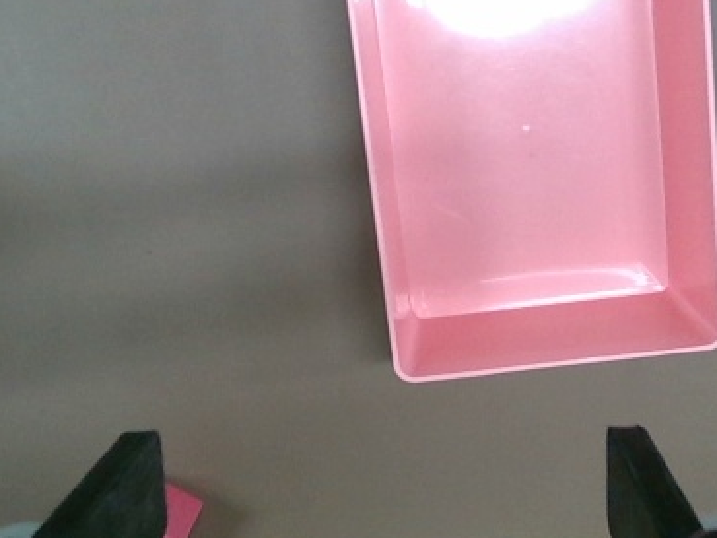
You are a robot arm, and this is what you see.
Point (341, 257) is 0.0 in above the work surface.
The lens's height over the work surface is 24.0 in.
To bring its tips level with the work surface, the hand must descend 18.0 in.
